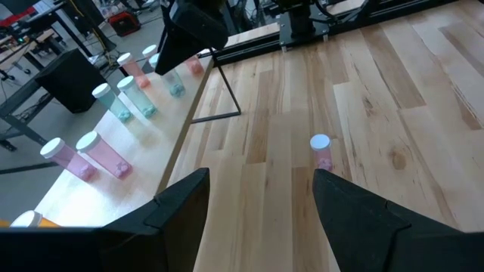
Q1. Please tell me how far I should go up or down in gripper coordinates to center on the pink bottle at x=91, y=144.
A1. Down: 45 millimetres.

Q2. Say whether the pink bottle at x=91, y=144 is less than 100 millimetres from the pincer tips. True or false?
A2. False.

